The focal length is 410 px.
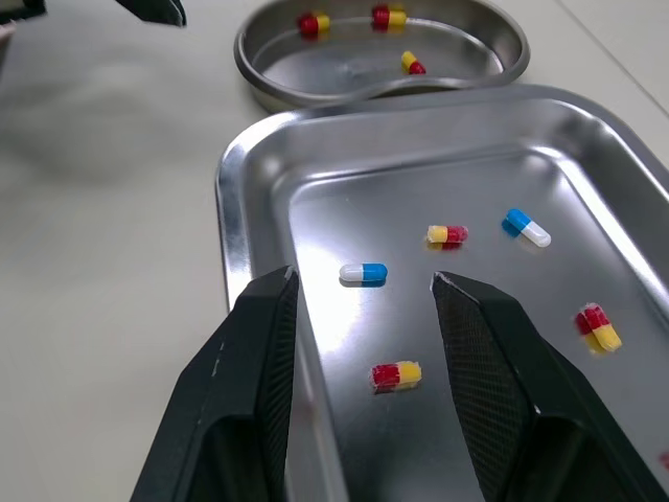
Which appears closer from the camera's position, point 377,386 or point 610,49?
point 377,386

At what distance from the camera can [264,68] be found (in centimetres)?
26.5

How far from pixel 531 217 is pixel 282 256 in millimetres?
134

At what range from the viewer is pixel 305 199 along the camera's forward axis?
0.21 m

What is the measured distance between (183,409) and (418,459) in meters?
0.12

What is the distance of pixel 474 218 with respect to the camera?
0.21m

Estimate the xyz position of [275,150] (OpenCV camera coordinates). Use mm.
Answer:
(-29, -50, 198)

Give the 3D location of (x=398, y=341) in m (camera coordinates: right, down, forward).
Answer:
(0.027, 0.038, 0.174)

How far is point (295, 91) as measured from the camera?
22.2 centimetres

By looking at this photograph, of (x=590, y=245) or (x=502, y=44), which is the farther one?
(x=502, y=44)

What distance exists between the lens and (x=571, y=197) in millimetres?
225

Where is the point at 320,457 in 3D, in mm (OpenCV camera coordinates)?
(-5, 73, 145)

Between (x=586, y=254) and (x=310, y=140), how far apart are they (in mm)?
152

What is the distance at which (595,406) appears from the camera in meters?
0.06

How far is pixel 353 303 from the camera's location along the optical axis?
0.18 metres

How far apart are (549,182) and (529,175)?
1.2 centimetres

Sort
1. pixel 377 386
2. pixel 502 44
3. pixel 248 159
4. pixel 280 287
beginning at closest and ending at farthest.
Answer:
1. pixel 280 287
2. pixel 377 386
3. pixel 248 159
4. pixel 502 44

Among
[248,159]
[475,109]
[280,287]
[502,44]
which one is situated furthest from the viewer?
[502,44]

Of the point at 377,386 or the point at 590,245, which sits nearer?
the point at 377,386

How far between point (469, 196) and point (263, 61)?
0.522 feet

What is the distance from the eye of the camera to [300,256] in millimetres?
190

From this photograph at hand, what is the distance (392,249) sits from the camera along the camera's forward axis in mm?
201

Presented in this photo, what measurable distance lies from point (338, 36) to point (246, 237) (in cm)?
19.3
